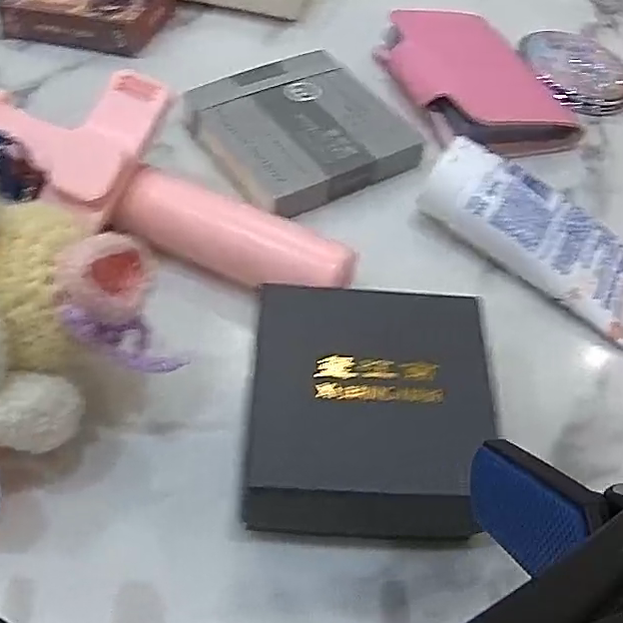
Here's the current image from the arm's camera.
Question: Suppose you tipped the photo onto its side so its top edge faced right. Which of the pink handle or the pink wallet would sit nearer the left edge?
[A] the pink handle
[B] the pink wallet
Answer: A

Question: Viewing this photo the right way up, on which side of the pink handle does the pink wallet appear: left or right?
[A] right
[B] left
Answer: A

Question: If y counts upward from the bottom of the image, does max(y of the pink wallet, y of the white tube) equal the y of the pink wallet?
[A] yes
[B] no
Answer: A

